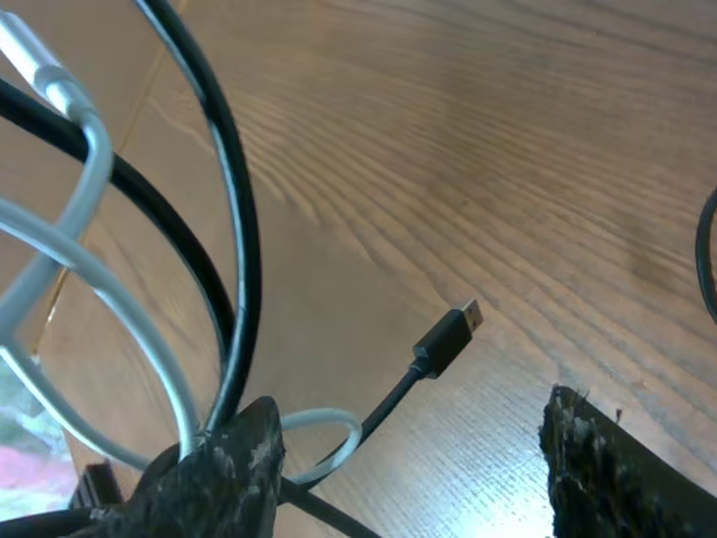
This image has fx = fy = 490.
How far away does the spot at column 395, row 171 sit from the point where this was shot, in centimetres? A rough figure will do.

about 38 centimetres

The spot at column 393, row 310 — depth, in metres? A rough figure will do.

about 0.35 metres

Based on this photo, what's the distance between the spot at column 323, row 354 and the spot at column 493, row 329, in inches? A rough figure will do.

about 6 inches

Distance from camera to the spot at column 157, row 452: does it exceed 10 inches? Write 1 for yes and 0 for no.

1

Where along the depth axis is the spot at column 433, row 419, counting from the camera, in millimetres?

about 312 millimetres

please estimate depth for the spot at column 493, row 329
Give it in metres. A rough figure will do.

about 0.30 metres

